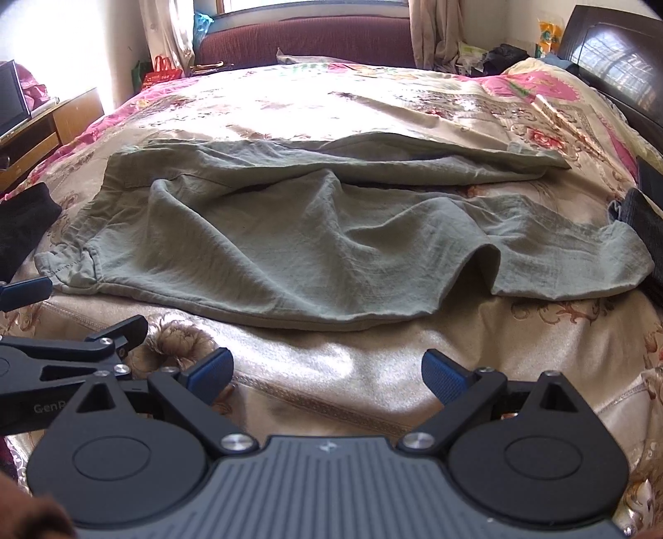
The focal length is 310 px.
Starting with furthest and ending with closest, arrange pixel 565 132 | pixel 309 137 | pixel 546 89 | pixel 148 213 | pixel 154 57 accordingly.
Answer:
pixel 154 57 → pixel 546 89 → pixel 565 132 → pixel 309 137 → pixel 148 213

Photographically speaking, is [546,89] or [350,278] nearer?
[350,278]

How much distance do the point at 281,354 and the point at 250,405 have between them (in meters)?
0.039

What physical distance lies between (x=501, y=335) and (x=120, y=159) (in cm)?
48.8

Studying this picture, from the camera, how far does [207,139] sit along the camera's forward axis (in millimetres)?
472

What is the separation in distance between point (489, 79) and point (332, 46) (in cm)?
139.1

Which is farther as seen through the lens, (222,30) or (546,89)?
(222,30)

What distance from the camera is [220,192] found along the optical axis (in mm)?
295

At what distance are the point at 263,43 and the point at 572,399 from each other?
2422 mm

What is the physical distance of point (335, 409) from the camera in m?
0.154

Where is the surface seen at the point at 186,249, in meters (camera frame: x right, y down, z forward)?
(-0.122, -0.026, 0.247)

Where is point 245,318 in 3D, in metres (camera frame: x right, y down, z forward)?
(-0.053, 0.025, 0.197)

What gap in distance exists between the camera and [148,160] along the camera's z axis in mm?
331

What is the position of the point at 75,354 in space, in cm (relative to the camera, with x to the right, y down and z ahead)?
(-11.2, 3.3, 10.1)

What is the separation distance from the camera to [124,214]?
31.1cm

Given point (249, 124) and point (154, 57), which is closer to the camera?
point (249, 124)

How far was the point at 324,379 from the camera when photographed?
164 mm

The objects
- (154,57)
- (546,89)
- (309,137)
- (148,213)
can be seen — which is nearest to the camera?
(148,213)

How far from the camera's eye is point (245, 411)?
0.481 feet

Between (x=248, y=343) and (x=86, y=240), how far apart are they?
28.3 centimetres

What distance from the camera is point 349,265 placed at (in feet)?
0.756

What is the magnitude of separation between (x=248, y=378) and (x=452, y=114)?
2.255 ft

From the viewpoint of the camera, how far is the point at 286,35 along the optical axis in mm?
1653
